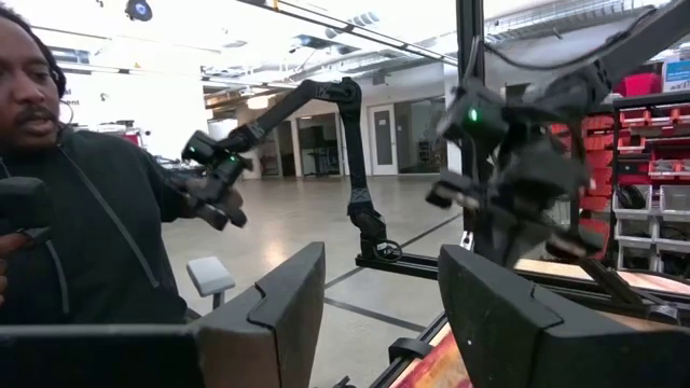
Operator: Camera-wise, pixel [387, 78] or pixel [391, 251], which is closer?
Robot: Pixel [391, 251] is closer.
Operator: I need to know if pixel [548, 54] is closer than 21 feet to the camera. Answer yes or no.
Robot: Yes
Operator: If you measured from the camera, would pixel [644, 167] or pixel [321, 71] be closer?
Robot: That would be pixel [644, 167].
Operator: How far is pixel [447, 366] from where the picture was taken?
Robot: Maybe 1.4 feet.
